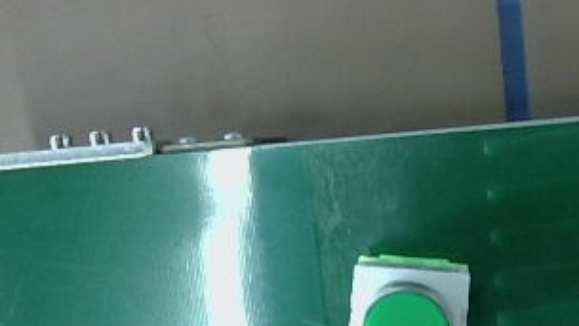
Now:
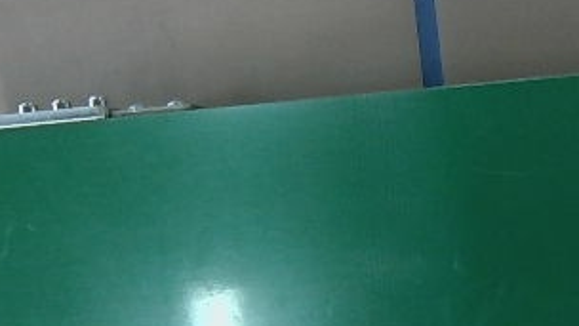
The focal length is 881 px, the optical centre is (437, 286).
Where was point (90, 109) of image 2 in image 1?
[135, 145]
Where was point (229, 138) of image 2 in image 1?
[295, 178]
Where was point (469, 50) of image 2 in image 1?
[556, 64]
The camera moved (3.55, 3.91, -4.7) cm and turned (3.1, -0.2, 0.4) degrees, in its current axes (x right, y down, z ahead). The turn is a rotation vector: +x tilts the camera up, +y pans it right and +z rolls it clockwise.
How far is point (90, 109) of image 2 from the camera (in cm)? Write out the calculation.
In image 1: (135, 145)
Lens distortion: small
Corrected for the turn = (135, 145) rotated by (-3.1, 0.2, -0.4) degrees = (140, 196)
Parallax in y = 196 - 109 = 87 px
Pixels from centre = 196 - 286 = -90 px
Depth = (focal length * move down - pixels from centre * move ahead) / parallax = (881 * 3.91 - (-90) * (-4.7)) / 87 = (3444.71 - 423) / 87 = 3021.71 / 87 = 34.7 cm
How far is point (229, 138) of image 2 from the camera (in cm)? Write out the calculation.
In image 1: (295, 178)
Lens distortion: small
Corrected for the turn = (295, 178) rotated by (-3.1, 0.2, -0.4) degrees = (298, 227)
Parallax in y = 227 - 138 = 89 px
Pixels from centre = 227 - 286 = -59 px
Depth = (focal length * move down - pixels from centre * move ahead) / parallax = (881 * 3.91 - (-59) * (-4.7)) / 89 = (3444.71 - 277.3) / 89 = 3167.41 / 89 = 35.6 cm
